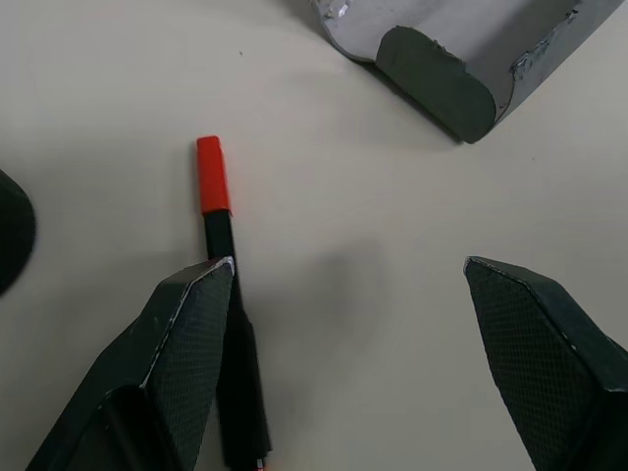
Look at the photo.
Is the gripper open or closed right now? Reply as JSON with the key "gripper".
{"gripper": "open"}
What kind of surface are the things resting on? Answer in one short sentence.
They are resting on a plain, smooth, pale surface.
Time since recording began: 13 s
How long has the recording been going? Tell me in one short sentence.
The recording has been going for 13 seconds.
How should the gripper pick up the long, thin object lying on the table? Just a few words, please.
Grip gently around its middle
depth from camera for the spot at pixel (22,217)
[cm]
roughly 13.1 cm
